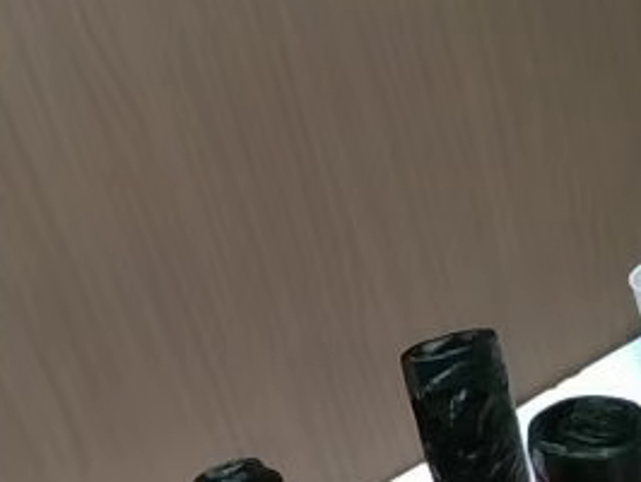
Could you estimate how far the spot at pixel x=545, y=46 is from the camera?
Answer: approximately 25.9 inches
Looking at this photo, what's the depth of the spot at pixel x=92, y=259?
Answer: approximately 21.2 inches
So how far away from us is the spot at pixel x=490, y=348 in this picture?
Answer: approximately 16.9 inches
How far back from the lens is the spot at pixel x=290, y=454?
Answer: approximately 23.8 inches
